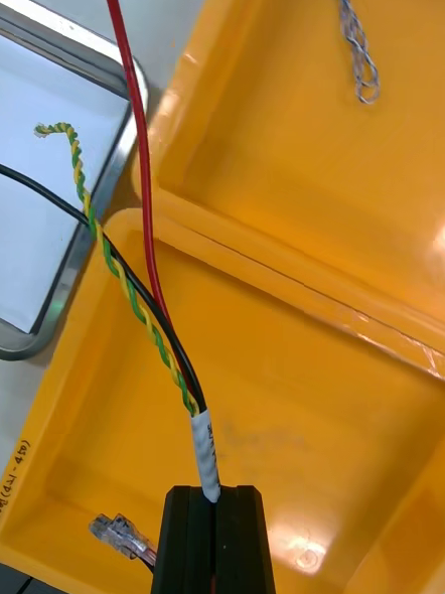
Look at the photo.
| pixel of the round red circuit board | No round red circuit board in this image |
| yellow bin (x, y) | <314, 385> |
